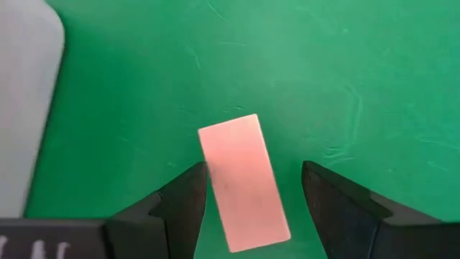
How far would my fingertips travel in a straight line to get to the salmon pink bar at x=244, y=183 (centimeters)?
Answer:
That's about 0.8 centimeters.
